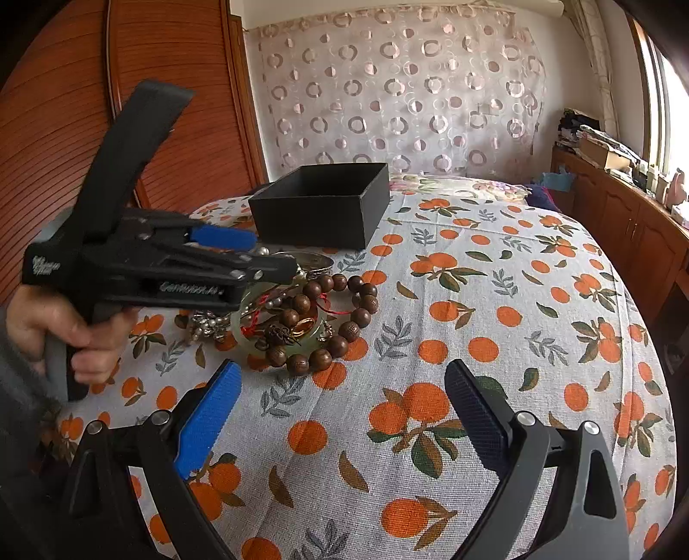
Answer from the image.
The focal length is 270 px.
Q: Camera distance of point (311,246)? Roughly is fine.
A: About 27 cm.
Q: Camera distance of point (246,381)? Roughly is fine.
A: About 16 cm.
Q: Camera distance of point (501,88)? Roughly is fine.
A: About 124 cm.
